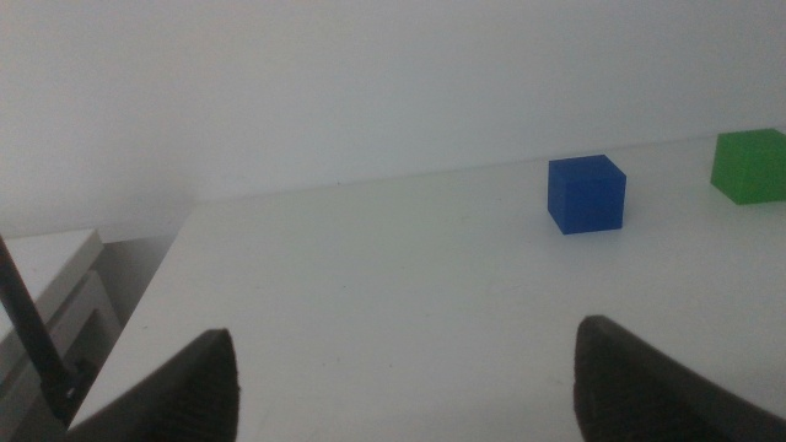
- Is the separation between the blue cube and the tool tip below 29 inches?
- Yep
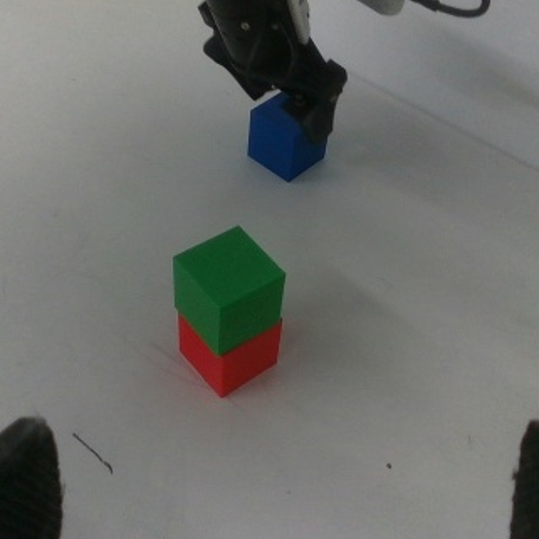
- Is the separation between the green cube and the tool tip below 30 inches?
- Yep
